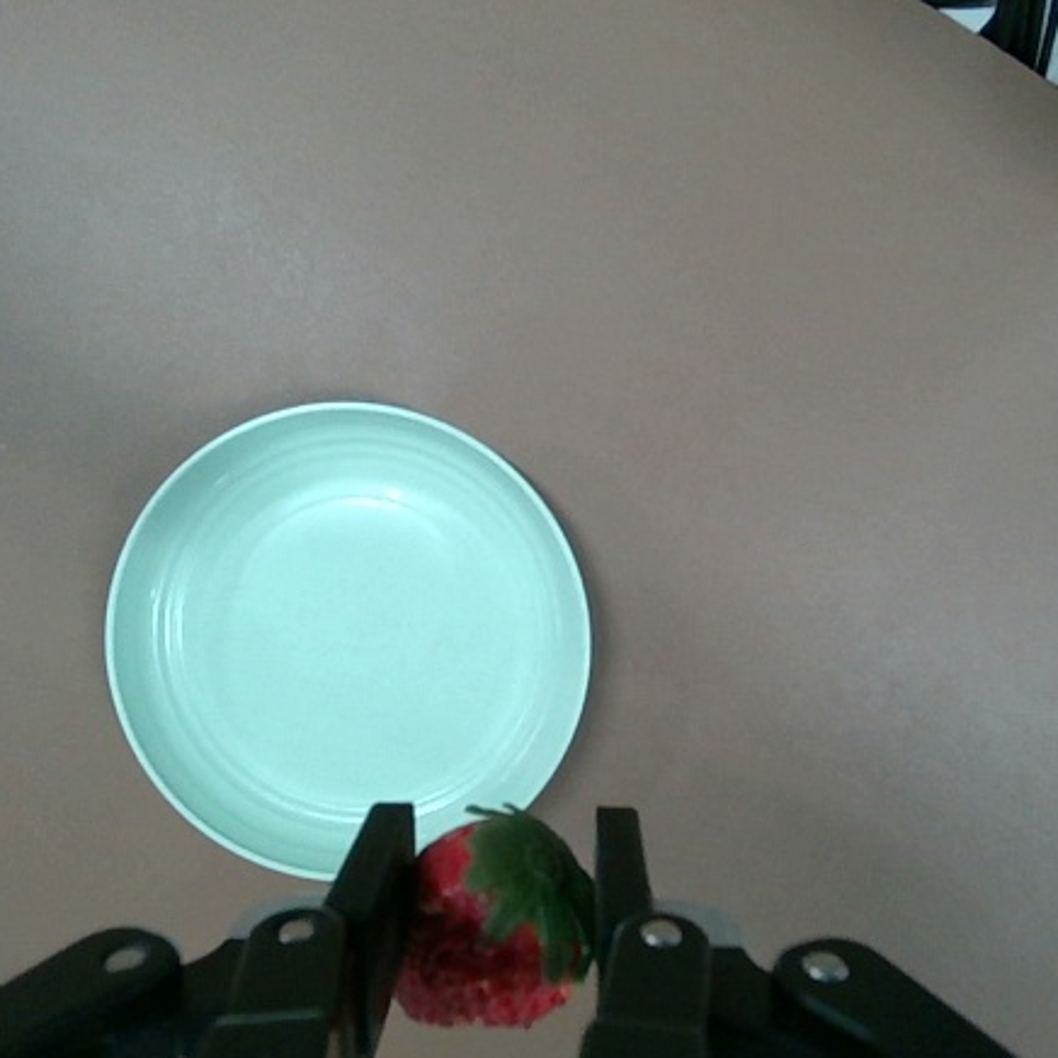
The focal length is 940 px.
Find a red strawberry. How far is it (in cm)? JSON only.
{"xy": [474, 930], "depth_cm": 13.4}
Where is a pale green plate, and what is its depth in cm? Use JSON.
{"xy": [348, 627], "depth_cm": 40.3}
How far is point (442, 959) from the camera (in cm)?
13.5
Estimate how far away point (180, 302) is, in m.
0.398
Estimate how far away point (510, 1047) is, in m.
0.423
